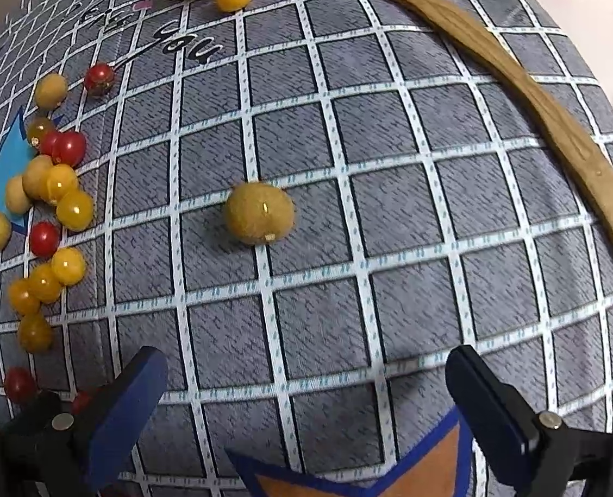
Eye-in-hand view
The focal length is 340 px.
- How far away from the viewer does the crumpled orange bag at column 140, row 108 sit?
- I can't see the crumpled orange bag here.
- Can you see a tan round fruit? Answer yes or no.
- Yes.
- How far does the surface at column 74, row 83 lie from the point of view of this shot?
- 7.3 in.
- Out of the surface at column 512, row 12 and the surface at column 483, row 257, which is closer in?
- The surface at column 483, row 257.
